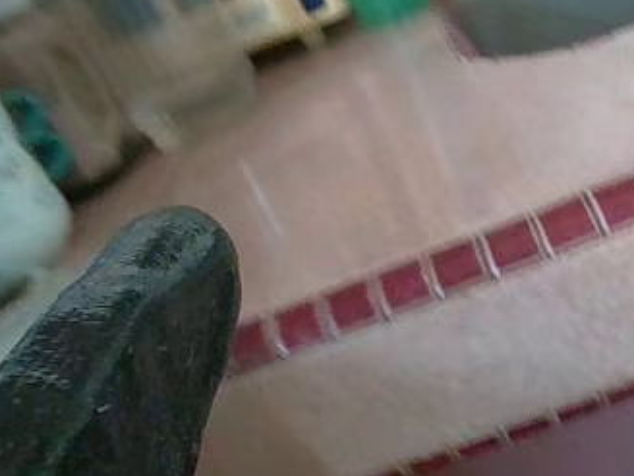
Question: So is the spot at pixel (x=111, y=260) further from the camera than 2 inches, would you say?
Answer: yes

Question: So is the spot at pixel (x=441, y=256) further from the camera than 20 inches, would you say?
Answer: no

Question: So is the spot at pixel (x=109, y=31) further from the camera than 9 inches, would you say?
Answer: yes

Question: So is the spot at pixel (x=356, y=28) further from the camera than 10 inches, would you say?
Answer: yes

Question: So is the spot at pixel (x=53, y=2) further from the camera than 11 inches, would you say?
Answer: yes

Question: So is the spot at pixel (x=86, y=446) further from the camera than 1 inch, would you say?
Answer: yes

